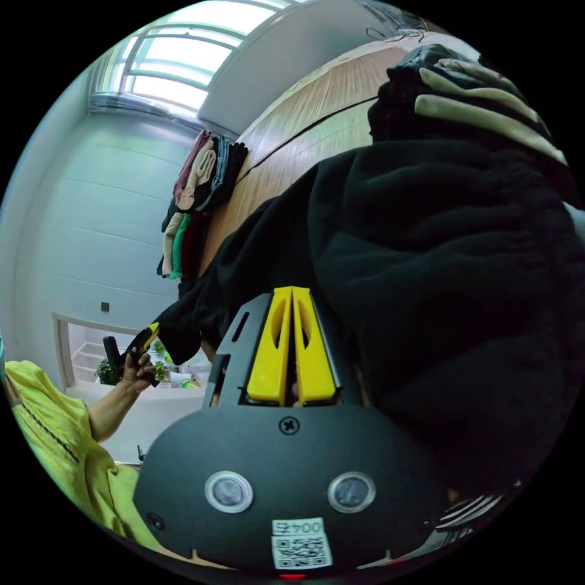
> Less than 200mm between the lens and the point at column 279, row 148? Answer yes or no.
No
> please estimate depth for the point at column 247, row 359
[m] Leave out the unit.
0.071
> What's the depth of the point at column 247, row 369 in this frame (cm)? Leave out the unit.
6.7
